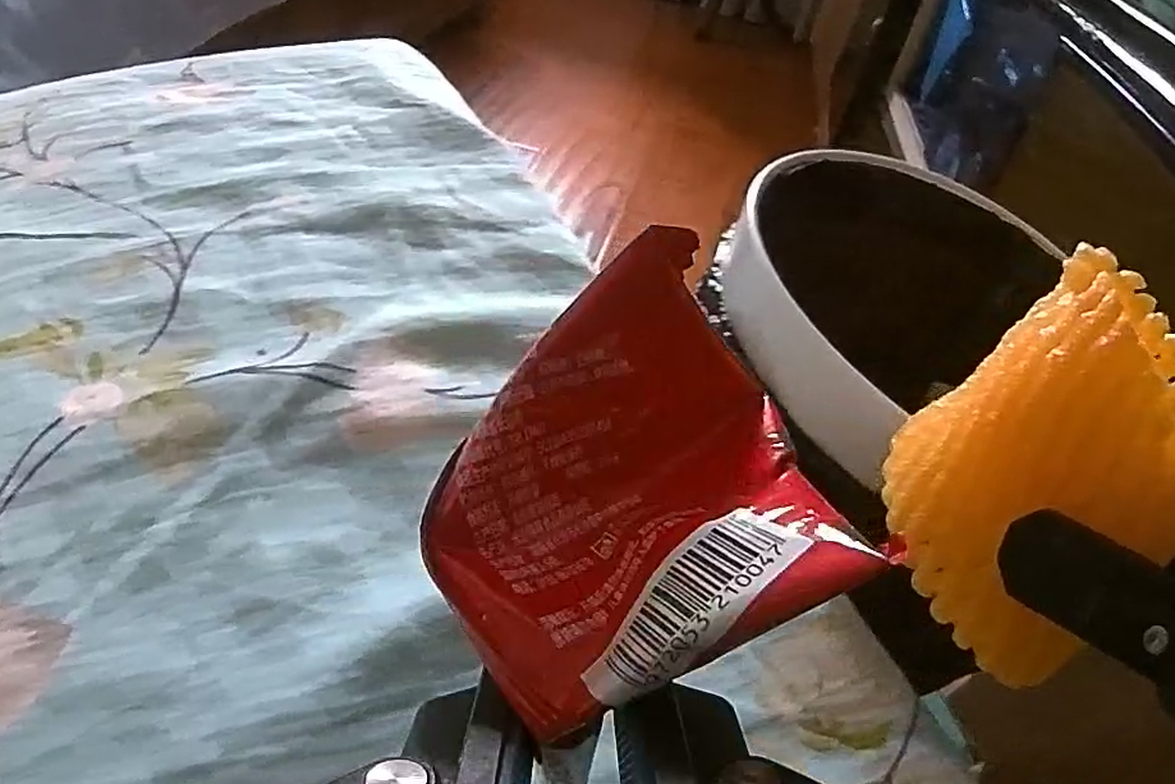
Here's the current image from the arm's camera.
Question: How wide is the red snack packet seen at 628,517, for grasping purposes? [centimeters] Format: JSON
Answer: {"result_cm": 5.0}

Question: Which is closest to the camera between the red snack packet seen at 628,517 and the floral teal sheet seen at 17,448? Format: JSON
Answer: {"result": "red snack packet"}

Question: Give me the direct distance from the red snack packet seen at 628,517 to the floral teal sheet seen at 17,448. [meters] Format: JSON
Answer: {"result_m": 0.181}

